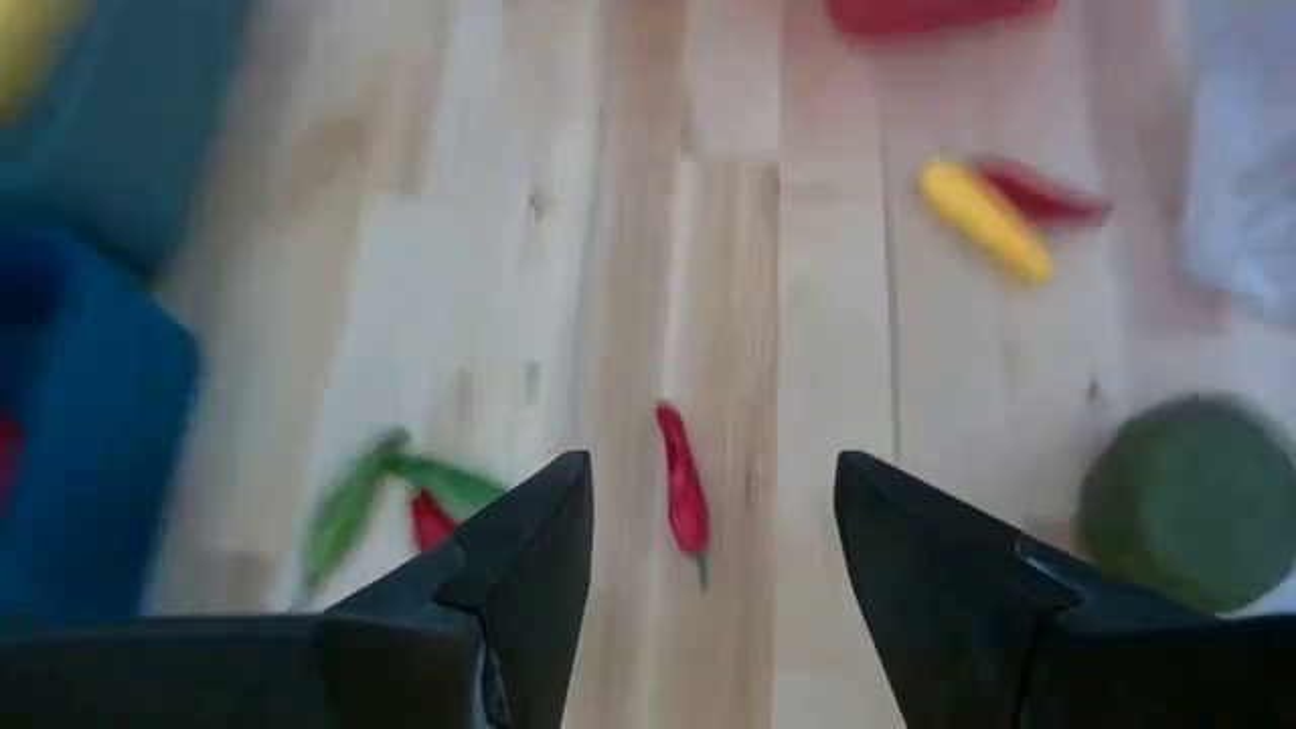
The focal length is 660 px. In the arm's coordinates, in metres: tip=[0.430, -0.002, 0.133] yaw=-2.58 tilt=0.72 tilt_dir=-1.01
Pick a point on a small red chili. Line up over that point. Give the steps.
Small red chili: pixel (681, 482)
Spot straight below the gripper: (685, 560)
Offset right in the image ≈ -0.001 m
Offset up in the image ≈ 0.025 m
Image right, in the arm's axes = (cos(yaw), sin(yaw)) = (cos(-2.58), sin(-2.58)) = (-0.846, -0.533)
Image up, in the arm's axes = (-sin(yaw), cos(yaw)) = (0.533, -0.846)
Move = offset right * image right + offset up * image up = -0.001 * (-0.846, -0.533) + 0.025 * (0.533, -0.846) = (0.014, -0.021) m
Goal = tip + move = (0.430, -0.002) + (0.014, -0.021) = (0.444, -0.023) m
Distance to move = sqrt(0.014^2 + (-0.021)^2) = 0.025 m
Lined up before moving (within 0.02 m)? 0.025 >= 0.02, so no
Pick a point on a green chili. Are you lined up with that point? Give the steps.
Green chili: pixel (349, 507)
Spot straight below the gripper: (685, 560)
Offset right in the image ≈ -0.120 m
Offset up in the image ≈ 0.018 m
Image right, in the arm's axes = (cos(yaw), sin(yaw)) = (cos(-2.58), sin(-2.58)) = (-0.846, -0.533)
Image up, in the arm's axes = (-sin(yaw), cos(yaw)) = (0.533, -0.846)
Move = offset right * image right + offset up * image up = -0.120 * (-0.846, -0.533) + 0.018 * (0.533, -0.846) = (0.111, 0.049) m
Goal = tip + move = (0.430, -0.002) + (0.111, 0.049) = (0.541, 0.047) m
Distance to move = sqrt(0.111^2 + 0.049^2) = 0.121 m
Lined up (within 0.02 m)? 0.121 >= 0.02, so no
